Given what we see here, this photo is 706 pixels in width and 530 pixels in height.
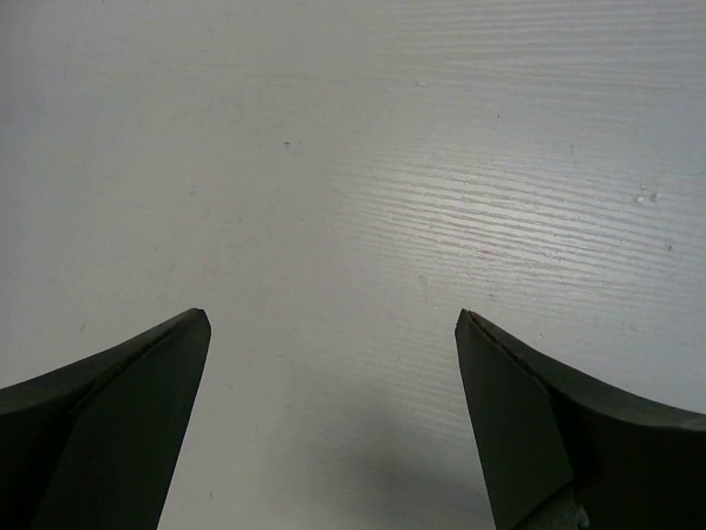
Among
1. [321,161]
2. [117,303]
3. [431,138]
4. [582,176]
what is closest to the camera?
[582,176]

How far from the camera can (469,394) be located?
13.8cm

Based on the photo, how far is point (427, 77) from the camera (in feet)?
0.799

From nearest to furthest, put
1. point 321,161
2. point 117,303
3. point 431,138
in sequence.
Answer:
1. point 431,138
2. point 321,161
3. point 117,303

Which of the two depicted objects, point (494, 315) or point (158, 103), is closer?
point (494, 315)

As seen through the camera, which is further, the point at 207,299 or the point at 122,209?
the point at 122,209

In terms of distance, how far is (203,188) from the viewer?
0.287m

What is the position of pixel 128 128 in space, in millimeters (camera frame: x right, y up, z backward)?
(-155, 94, -316)

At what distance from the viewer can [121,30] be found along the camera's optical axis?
1.086 feet

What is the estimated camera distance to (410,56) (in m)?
0.249

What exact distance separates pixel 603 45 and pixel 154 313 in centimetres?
28.6

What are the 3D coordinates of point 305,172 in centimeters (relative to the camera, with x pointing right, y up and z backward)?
(-2.7, 5.2, -26.3)

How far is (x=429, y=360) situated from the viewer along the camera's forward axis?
22.6 cm

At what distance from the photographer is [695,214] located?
194 mm

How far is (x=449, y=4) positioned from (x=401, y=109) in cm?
6.0

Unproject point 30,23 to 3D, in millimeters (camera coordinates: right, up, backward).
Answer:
(-260, 195, -370)

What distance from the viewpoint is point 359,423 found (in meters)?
0.234

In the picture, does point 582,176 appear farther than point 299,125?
No

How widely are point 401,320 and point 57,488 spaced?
0.175 metres

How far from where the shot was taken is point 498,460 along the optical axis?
11.0 cm

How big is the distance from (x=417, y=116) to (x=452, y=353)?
12.3cm

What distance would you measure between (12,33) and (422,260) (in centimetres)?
39.2

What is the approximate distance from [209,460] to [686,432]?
0.858ft
